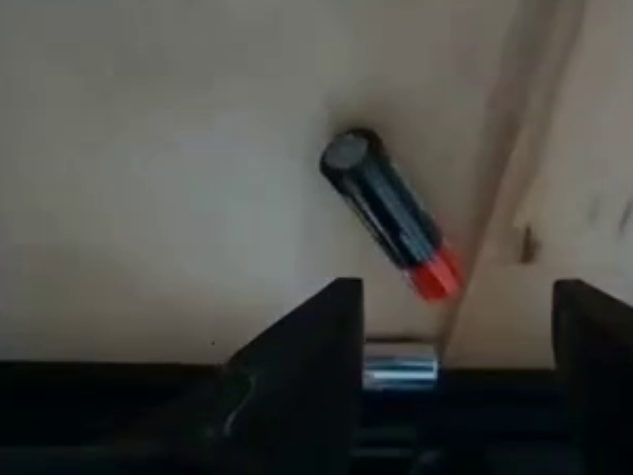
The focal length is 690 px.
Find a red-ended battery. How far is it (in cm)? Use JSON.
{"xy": [356, 167], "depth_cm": 13.8}
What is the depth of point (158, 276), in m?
0.17
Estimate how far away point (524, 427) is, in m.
0.20
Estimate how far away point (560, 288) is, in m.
0.10
